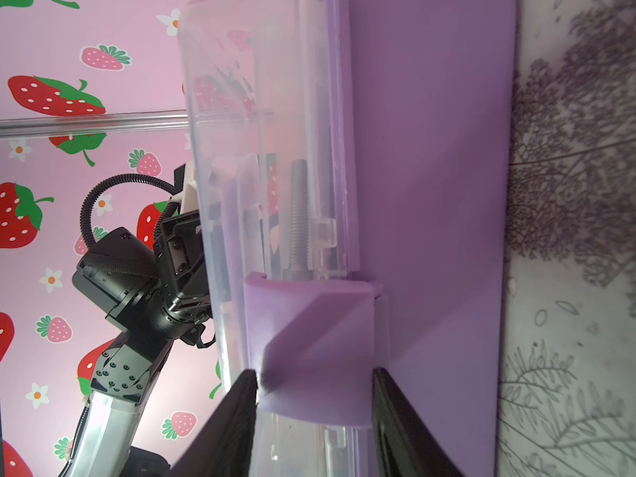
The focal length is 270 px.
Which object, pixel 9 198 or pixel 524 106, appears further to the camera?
pixel 9 198

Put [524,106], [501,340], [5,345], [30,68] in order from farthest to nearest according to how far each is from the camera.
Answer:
1. [5,345]
2. [30,68]
3. [501,340]
4. [524,106]

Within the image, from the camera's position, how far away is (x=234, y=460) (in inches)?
2.92

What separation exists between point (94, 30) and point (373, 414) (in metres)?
0.669

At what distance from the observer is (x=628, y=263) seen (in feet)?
0.240

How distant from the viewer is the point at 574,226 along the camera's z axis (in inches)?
3.41

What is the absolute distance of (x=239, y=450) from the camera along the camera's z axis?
78 mm

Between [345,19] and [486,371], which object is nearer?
[345,19]

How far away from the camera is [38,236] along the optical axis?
0.722m

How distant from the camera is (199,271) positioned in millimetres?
202

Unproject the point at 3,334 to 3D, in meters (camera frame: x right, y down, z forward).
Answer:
(-0.848, 0.241, 0.710)

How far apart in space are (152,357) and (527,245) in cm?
34.0

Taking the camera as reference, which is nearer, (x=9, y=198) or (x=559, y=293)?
(x=559, y=293)

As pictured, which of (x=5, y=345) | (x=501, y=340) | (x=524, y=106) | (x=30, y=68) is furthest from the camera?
(x=5, y=345)

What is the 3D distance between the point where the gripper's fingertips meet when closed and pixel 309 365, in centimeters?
0.6

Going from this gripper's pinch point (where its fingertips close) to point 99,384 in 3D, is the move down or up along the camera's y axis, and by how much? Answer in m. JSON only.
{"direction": "down", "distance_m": 0.104}

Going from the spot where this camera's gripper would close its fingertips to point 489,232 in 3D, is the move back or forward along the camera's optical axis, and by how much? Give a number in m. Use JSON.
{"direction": "forward", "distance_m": 0.020}

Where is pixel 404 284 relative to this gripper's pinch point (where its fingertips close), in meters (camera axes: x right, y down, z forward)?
(0.039, -0.030, 0.019)

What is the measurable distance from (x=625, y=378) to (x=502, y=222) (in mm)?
58

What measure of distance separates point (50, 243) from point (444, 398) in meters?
0.997

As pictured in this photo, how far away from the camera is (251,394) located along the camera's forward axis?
89mm

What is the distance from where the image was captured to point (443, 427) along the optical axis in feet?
0.415

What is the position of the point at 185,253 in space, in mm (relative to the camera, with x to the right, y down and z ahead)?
(-107, 11, 214)

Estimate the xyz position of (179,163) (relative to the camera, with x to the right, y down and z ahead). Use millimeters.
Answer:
(-391, -198, 741)

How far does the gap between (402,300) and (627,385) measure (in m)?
0.064

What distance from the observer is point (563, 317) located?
9.3cm

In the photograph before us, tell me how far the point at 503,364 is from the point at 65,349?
99.7cm
